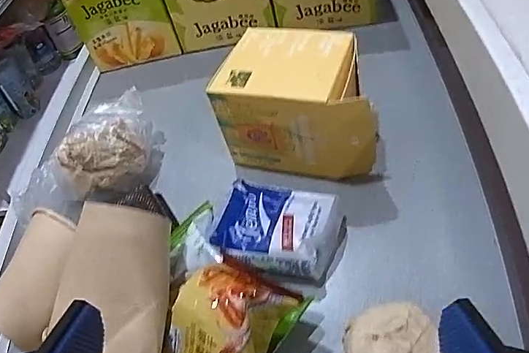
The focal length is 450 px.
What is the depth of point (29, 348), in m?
0.24
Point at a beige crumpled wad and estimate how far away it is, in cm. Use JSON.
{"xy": [395, 351], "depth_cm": 21.0}
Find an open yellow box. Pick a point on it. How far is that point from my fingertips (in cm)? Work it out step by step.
Where the fingertips would meet: pixel (278, 313), depth ≈ 12.9 cm
Open yellow box: pixel (296, 100), depth ≈ 26.7 cm
Ahead = object depth - fingertip depth = 26.7 - 12.9 = 13.8 cm
Right of the fingertips ≈ 1.2 cm
Down from the fingertips ≈ -9.0 cm
Straight-line distance = √(ahead² + right² + down²) = √(13.8² + 1.2² + (-9.0)²) = 16.5 cm
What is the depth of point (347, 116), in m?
0.27
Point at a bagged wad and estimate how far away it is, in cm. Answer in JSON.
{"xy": [107, 146], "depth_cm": 31.7}
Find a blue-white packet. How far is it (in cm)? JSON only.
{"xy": [282, 229], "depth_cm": 26.3}
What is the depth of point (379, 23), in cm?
42.8
